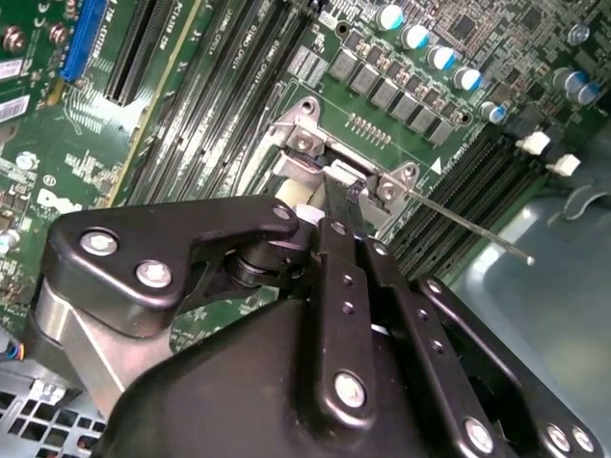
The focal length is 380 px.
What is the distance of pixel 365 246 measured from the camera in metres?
0.123

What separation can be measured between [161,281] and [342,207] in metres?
0.085

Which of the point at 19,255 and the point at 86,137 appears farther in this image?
the point at 19,255

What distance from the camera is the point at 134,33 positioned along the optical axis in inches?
5.30

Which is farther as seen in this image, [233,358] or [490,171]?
[490,171]

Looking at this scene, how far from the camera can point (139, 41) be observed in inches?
5.35

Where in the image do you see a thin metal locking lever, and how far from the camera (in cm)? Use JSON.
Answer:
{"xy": [469, 227], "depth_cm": 13.7}

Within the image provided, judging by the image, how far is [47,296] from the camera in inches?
2.70

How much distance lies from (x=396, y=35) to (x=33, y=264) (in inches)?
7.92

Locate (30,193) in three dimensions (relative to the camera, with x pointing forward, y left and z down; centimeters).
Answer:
(17.2, 12.5, -1.6)

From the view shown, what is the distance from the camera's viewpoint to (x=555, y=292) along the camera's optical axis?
0.536 feet

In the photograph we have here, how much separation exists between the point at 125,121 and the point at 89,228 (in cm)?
10.4

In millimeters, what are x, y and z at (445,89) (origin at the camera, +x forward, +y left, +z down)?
(159, -59, -59)

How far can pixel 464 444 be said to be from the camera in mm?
62

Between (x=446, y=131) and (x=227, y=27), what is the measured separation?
98mm

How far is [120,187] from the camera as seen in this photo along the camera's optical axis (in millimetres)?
167

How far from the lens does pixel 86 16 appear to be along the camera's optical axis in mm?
131

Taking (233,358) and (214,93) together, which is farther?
(214,93)
